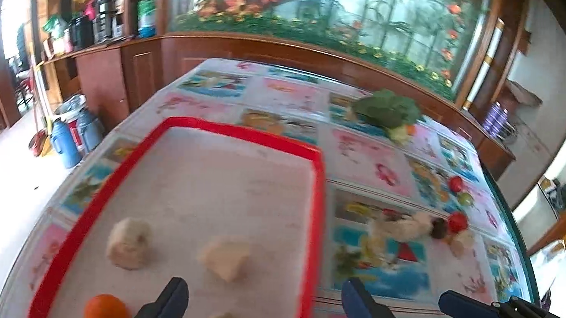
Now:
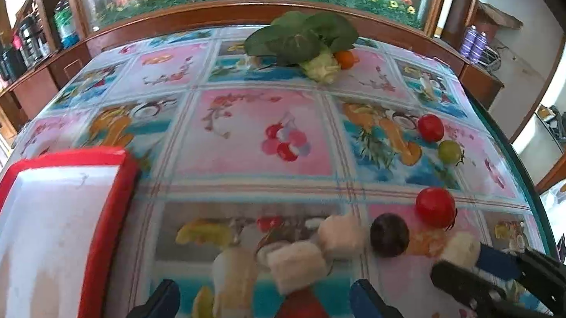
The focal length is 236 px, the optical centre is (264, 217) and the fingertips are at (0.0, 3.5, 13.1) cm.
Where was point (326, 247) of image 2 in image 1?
[419, 223]
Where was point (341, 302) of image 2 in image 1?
[421, 254]
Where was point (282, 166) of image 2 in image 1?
[388, 187]
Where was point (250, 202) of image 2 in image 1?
[377, 200]
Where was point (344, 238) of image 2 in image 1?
[425, 222]
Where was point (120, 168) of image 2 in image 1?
[316, 159]
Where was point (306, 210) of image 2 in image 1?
[402, 210]
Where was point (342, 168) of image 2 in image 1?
[414, 196]
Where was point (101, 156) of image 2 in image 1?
[291, 145]
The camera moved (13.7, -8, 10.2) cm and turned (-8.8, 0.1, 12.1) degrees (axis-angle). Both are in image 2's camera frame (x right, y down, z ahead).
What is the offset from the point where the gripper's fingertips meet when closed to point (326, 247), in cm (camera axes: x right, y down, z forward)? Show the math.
Same point in image 1: (419, 223)
Lens distortion: too large to triangulate
Depth by eye ≈ 12.7 cm
Right of the camera = (x − centre x) × depth / focal length = (326 − 264) × 12.7 / 236 = 3.3 cm
Down from the camera = (y − centre y) × depth / focal length = (247 − 217) × 12.7 / 236 = 1.6 cm
From the fingertips = (right, down, depth) − fingertips = (3.3, 1.6, 12.7) − (0.0, 3.5, 13.1) = (3.3, -1.9, -0.4) cm
Between the fingers? no
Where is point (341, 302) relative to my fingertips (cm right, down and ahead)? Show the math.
Same point in image 1: (421, 254)
Lens distortion: large, but it has little effect on this depth
With the camera's turn undone = (421, 254) rotated by (8.8, -0.1, -12.1) degrees = (421, 184)
Shift in y = 184 − 302 = -118 px
Pixels from centre = 184 − 217 = -33 px
Depth = (focal length × move down − pixels from centre × move ahead) / shift = (236 × (-8) − (-33) × 10.2) / (-118) = (-1888 − (-336.6)) / (-118) = -1551.4 / (-118) = 13.1 cm
Right of the camera ≈ 4.7 cm
Down from the camera ≈ 5.2 cm
From the fingertips = (right, down, depth) − fingertips = (4.7, 5.2, 13.1) − (0.0, 3.5, 13.1) = (4.7, 1.7, 0.0) cm
Between the fingers? maybe
